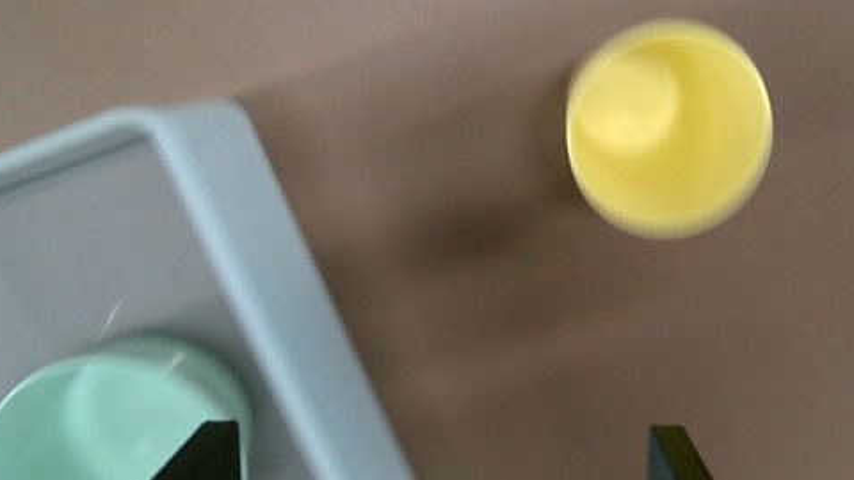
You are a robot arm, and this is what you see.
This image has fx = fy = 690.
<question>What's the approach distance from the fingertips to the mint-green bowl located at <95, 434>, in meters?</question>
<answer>0.198</answer>
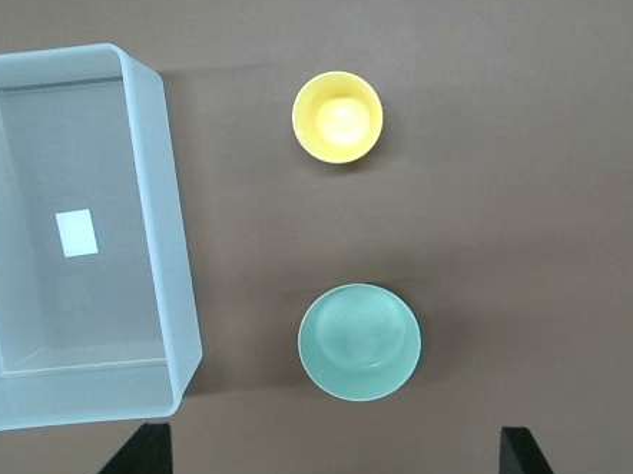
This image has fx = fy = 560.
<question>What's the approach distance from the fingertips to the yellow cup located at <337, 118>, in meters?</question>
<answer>0.395</answer>
